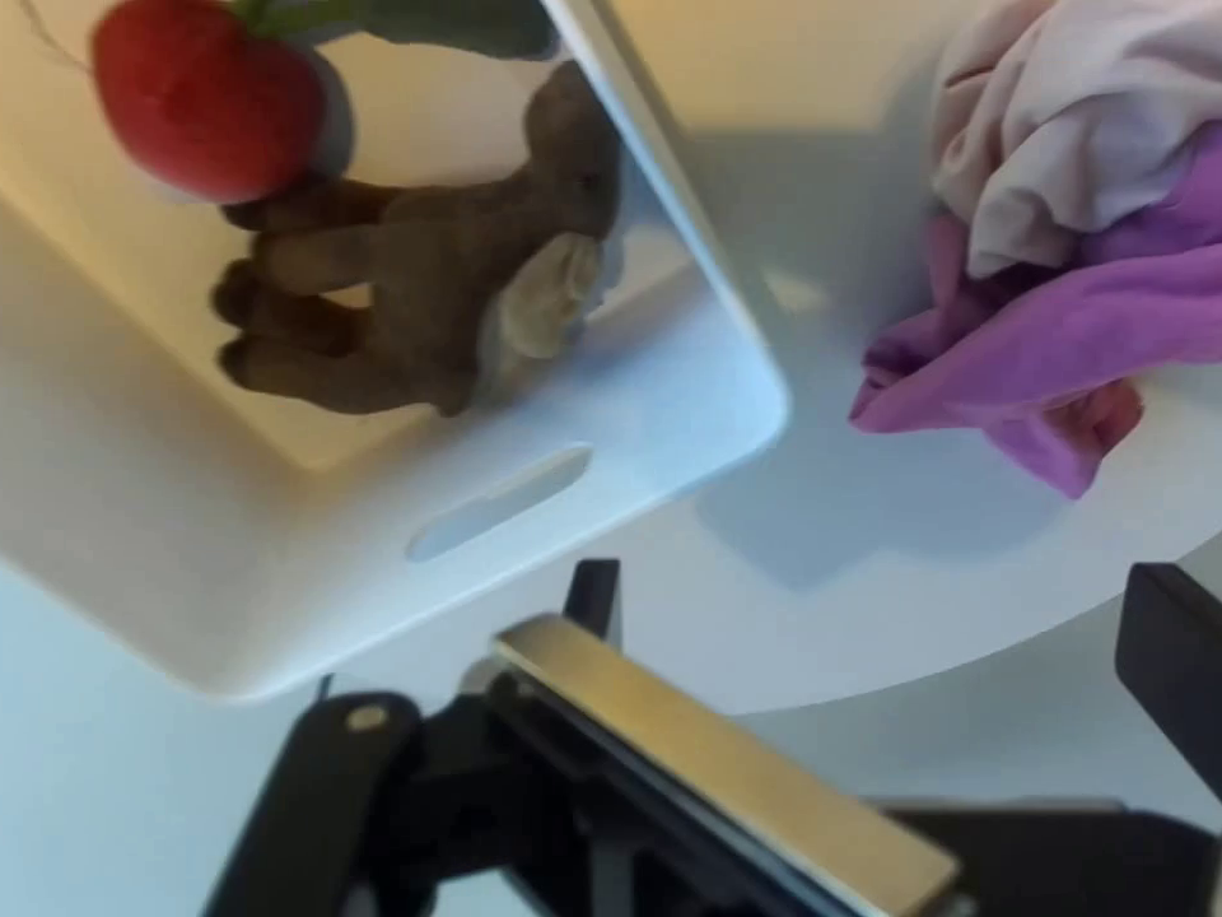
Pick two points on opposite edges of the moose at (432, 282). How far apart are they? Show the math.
Real span ≈ 10.1 cm
Edge pixels: (392, 187), (480, 394)
Span in the image = √((480 − 392)² + (394 − 187)²) = 225 px
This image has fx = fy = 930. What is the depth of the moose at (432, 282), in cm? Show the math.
Depth = focal length × real span / span in the image = 930 × 10.1 / 225 = 41.7 cm
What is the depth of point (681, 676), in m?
0.667
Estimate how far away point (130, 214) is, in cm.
42.7
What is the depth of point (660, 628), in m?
0.635
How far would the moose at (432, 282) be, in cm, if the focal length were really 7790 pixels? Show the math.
Depth = focal length × real span / span in the image = 7790 × 10.1 / 225 = 349.7 cm
